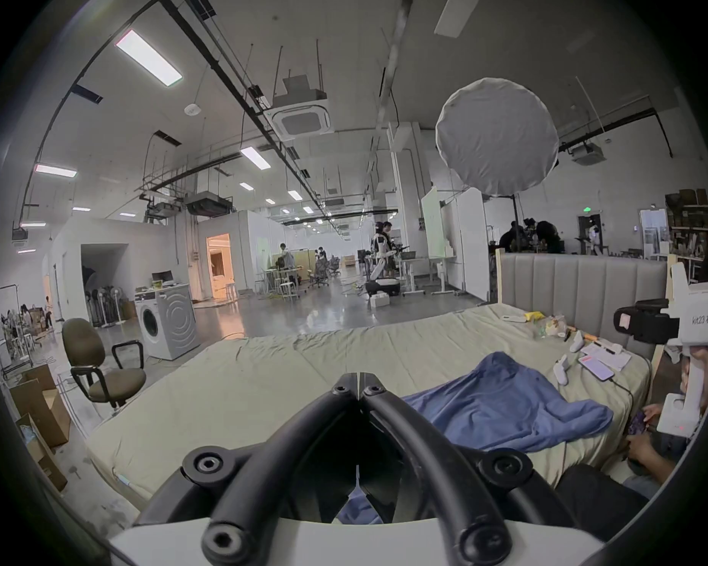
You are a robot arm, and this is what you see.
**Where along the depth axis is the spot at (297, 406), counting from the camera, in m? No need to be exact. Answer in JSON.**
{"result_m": 0.58}

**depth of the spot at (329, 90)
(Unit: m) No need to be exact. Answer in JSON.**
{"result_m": 3.98}

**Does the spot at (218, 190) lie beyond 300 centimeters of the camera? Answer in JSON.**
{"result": true}

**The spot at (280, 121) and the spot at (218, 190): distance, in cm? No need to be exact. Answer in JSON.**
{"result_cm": 509}

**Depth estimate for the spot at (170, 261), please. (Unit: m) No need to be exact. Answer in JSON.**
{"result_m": 5.84}

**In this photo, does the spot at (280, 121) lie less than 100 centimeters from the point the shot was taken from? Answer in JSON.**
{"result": false}

